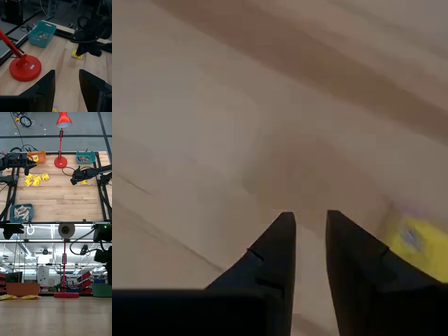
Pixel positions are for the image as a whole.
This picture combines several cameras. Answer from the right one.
**fingertips—the packet seen at <439, 251> distance? Reply in plain English.**
The distance separating the packet seen at <439, 251> from the fingertips is 95 mm.

